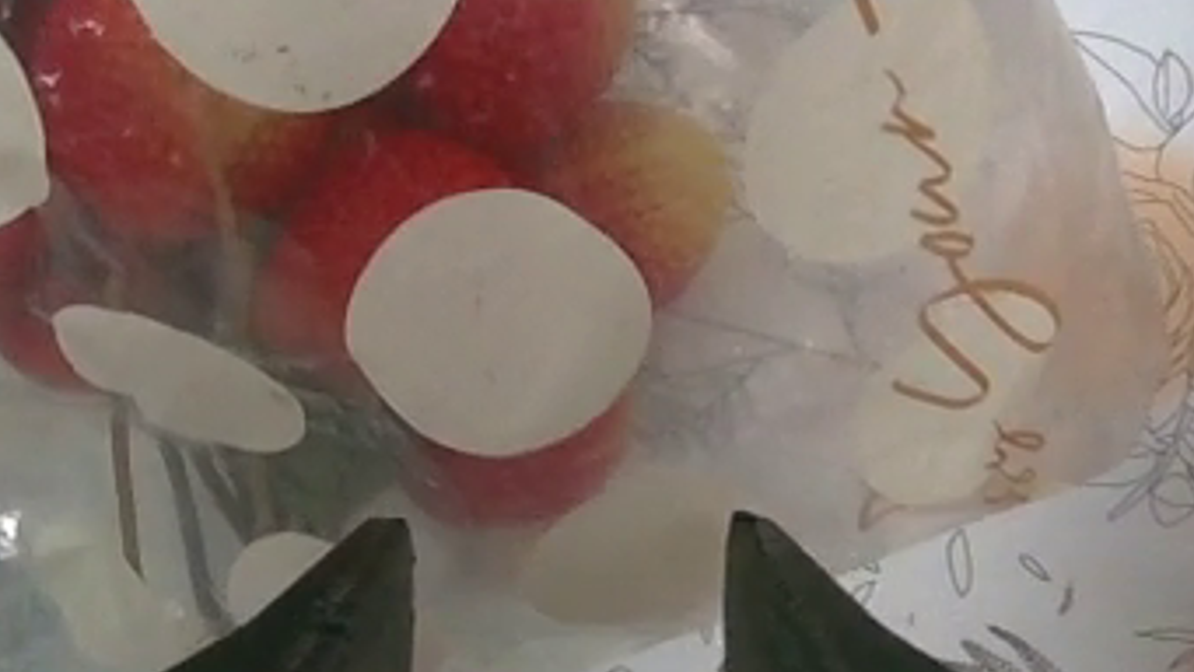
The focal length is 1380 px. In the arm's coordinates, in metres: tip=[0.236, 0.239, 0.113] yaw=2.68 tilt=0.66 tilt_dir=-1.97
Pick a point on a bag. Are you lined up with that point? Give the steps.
Bag: at (194, 47)
Spot straight below the gripper: (600, 366)
Offset right in the image ≈ -0.032 m
Offset up in the image ≈ 0.052 m
Image right, in the arm's axes = (cos(yaw), sin(yaw)) = (cos(2.68), sin(2.68)) = (-0.895, 0.445)
Image up, in the arm's axes = (-sin(yaw), cos(yaw)) = (-0.445, -0.895)
Move = offset right × image right + offset up × image up = -0.032 × (-0.895, 0.445) + 0.052 × (-0.445, -0.895) = (0.006, -0.061) m
Target = tip + move = (0.236, 0.239) + (0.006, -0.061) = (0.242, 0.178) m
Distance to move = √(0.006² + (-0.061)²) = 0.061 m
Lined up (within 0.02 m)? 0.061 ≥ 0.02, so no
